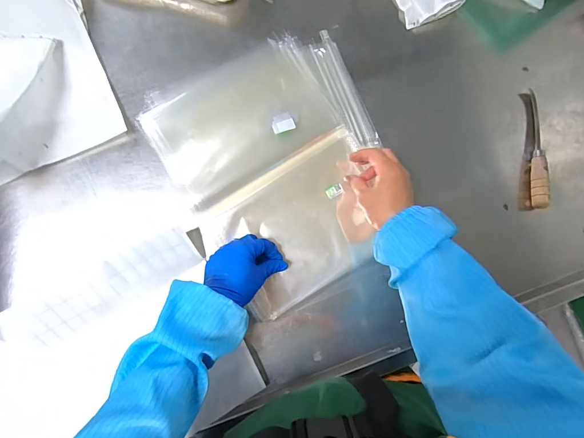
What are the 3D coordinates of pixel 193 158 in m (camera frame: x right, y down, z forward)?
(-0.148, -0.091, 0.507)

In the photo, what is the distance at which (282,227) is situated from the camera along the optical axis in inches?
20.31

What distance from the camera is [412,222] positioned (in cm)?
40.8

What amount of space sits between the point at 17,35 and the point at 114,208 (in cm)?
30.1

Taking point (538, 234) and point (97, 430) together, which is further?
point (538, 234)

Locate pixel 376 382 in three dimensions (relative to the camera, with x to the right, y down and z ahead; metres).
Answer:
(0.097, 0.189, 0.390)

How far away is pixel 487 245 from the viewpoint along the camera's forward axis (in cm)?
55.3

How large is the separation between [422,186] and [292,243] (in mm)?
226

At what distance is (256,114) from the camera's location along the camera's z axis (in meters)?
0.530

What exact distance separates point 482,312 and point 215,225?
36.1 centimetres

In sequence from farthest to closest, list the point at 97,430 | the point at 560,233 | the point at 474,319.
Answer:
1. the point at 560,233
2. the point at 474,319
3. the point at 97,430

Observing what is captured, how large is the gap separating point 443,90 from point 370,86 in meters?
0.139

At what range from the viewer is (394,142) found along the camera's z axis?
0.556 meters

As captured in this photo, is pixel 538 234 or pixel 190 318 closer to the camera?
pixel 190 318

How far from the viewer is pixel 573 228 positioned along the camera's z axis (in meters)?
0.586

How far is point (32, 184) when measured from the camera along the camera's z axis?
509mm

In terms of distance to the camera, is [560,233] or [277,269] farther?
[560,233]

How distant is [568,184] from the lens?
594 millimetres

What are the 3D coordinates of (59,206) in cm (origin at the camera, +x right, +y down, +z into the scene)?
(-35.5, -2.0, 51.6)

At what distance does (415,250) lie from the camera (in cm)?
39.7

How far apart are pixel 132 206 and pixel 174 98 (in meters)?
0.179

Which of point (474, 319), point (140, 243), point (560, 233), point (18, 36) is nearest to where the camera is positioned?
point (474, 319)

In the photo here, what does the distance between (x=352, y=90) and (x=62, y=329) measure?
57.0 cm
